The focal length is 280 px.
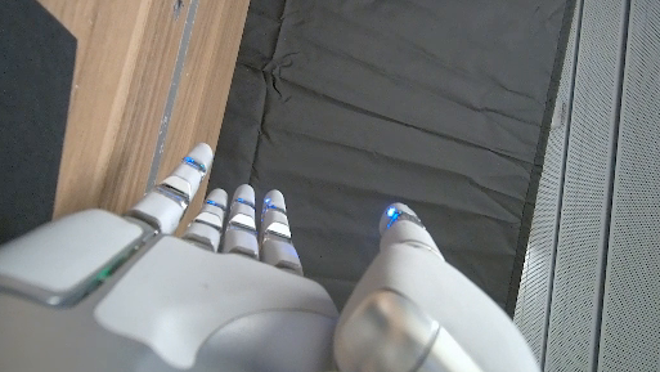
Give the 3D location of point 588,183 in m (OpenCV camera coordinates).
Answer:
(1.156, -0.011, 1.444)

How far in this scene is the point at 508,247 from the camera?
2.777 feet

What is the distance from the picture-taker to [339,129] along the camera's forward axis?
26.76 inches

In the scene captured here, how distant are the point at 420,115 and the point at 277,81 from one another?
1.218 ft

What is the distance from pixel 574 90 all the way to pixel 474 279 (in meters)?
1.227

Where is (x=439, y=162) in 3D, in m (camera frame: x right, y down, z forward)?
(0.276, -0.055, 0.774)

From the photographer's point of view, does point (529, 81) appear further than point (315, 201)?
Yes

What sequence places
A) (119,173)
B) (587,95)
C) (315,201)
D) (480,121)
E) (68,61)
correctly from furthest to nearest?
(587,95)
(480,121)
(315,201)
(119,173)
(68,61)

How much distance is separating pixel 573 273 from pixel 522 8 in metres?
1.152

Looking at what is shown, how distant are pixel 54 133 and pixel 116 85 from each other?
0.250ft

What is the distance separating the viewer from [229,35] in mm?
413

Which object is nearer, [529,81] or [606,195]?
[529,81]

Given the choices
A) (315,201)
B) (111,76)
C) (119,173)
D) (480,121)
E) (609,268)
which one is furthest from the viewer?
(609,268)

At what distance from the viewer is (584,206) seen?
1.440 metres

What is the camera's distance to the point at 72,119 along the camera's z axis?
0.408ft

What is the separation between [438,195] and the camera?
0.773 meters

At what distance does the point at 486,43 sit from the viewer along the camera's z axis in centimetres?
81.7

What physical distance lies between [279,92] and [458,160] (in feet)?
1.618

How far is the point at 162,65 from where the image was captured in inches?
8.23

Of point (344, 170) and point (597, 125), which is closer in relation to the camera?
point (344, 170)

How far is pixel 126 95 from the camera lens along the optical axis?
0.549 ft

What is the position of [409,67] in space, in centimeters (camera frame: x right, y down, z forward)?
(19.6, -27.6, 74.8)

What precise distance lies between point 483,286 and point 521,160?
337mm
